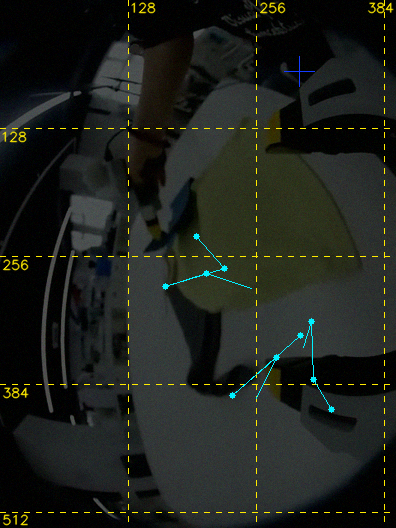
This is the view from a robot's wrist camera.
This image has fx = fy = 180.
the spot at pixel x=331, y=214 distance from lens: 15.0 centimetres.
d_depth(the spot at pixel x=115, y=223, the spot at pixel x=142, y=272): 207.0 centimetres.
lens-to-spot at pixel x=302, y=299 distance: 17.2 centimetres.
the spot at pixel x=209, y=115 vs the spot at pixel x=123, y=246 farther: The spot at pixel x=123, y=246.
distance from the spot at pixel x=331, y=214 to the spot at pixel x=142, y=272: 75.1 centimetres.
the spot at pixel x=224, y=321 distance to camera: 28.2 centimetres.
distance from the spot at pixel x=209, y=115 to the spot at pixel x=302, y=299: 62.0 centimetres.
